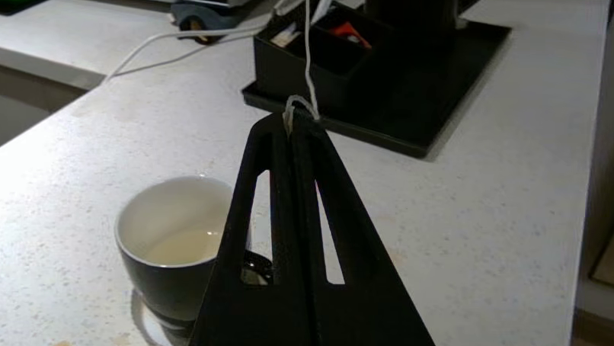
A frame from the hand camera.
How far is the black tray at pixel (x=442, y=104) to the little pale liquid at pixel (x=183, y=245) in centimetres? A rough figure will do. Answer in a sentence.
My estimate is 37 cm.
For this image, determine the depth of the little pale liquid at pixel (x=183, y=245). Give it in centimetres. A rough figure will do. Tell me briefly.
Roughly 40 cm from the viewpoint.
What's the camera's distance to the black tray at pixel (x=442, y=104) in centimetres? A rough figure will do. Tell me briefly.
Roughly 61 cm.
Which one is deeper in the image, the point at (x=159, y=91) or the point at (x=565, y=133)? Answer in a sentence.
The point at (x=159, y=91) is farther.
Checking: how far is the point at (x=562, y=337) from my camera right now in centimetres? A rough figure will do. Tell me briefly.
Close to 38 cm.
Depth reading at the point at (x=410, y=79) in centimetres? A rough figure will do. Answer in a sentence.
The point at (x=410, y=79) sits about 67 cm away.
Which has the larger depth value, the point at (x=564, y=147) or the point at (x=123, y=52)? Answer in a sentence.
The point at (x=123, y=52) sits farther back.
